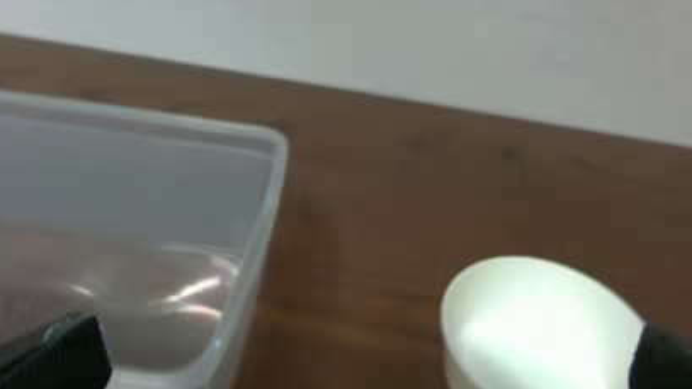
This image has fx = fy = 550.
Q1. How much further away from here is the spot at (626,89) than the spot at (4,326) (millimetres)? Digits only.
A1. 232

Q2. Is the spot at (417,38) more distant from the camera than 1000 millimetres?
A2. No

Q3. How much depth separates the spot at (29,219) from the spot at (442,129) (millimetres)? Digits only.
A3. 175

Q4. Estimate the distance between the camera and the spot at (204,189). Measure in millimetres. Digits only.
A4. 364

Q5. The spot at (169,340) — depth (millimetres)? Digits only.
A5. 333

